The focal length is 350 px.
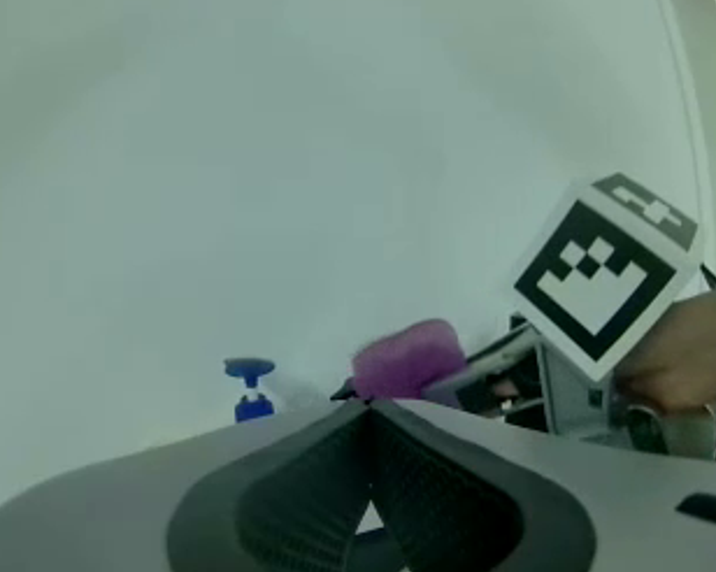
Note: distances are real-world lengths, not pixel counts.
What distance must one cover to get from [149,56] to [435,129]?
0.290 metres

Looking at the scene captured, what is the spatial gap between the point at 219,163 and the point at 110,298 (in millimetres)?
149

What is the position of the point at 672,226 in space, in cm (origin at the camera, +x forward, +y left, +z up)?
(12.6, -14.2, 2.1)

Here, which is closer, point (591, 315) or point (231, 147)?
point (591, 315)

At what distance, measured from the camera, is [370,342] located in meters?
0.345

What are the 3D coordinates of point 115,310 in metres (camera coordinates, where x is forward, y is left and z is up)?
(0.263, 0.203, -0.027)

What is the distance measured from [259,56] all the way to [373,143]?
0.449 feet

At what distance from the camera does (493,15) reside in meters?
0.344

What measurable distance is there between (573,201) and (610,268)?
3.4 centimetres

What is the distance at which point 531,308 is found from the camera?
0.158 meters

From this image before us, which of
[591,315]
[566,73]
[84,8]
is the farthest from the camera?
[566,73]

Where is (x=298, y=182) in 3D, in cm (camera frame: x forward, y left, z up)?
(30.2, 5.4, 9.2)

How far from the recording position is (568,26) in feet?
1.269

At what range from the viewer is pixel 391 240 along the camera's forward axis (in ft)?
1.111

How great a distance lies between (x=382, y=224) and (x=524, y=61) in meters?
0.295

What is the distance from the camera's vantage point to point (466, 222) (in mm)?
364

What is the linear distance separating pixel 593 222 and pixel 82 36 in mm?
412

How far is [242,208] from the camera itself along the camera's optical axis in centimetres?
28.9

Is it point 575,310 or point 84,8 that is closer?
point 575,310

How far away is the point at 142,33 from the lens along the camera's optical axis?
23.4 cm

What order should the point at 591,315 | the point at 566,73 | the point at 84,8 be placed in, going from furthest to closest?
the point at 566,73 → the point at 84,8 → the point at 591,315

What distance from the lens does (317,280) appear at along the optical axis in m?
0.320

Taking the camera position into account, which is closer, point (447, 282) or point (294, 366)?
point (294, 366)
